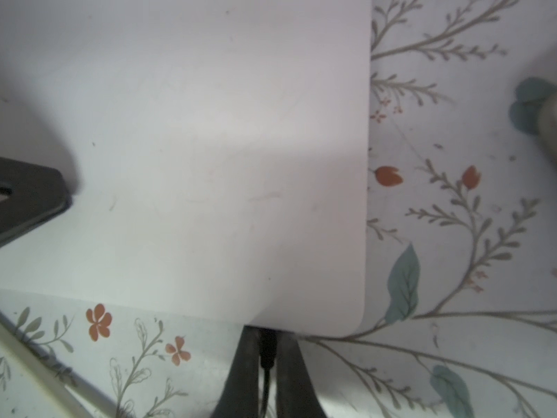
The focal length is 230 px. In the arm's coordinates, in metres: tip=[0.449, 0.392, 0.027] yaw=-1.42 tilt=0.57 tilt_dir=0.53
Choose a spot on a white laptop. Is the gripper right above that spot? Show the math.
White laptop: pixel (193, 109)
Going straight down, the gripper lands at: (270, 335)
Gap right in the picture ~ -0.028 m
Gap up in the picture ~ 0.084 m
Picture right, in the arm's axes = (cos(yaw), sin(yaw)) = (cos(-1.42), sin(-1.42)) = (0.150, -0.989)
Picture up, in the arm's axes = (-sin(yaw), cos(yaw)) = (0.989, 0.150)
Move = gap right * picture right + gap up * picture up = -0.028 * (0.150, -0.989) + 0.084 * (0.989, 0.150) = (0.079, 0.040) m
Goal = tip + move = (0.449, 0.392) + (0.079, 0.040) = (0.528, 0.432) m
Distance to move = sqrt(0.079**2 + 0.040**2) = 0.089 m
Lined up (within 0.02 m)? 0.089 >= 0.02, so no
